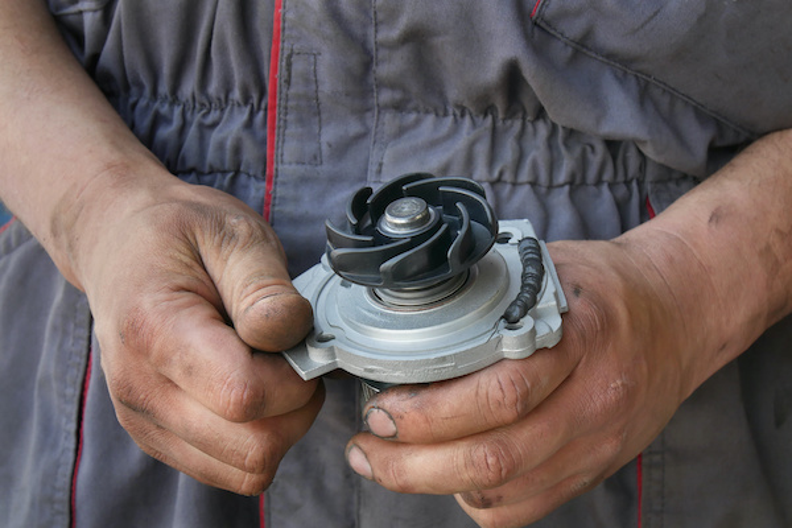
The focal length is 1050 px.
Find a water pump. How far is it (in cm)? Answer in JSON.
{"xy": [427, 287], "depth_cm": 39.1}
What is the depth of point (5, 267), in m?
0.558
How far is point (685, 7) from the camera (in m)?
0.440
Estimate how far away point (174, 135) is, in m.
0.516
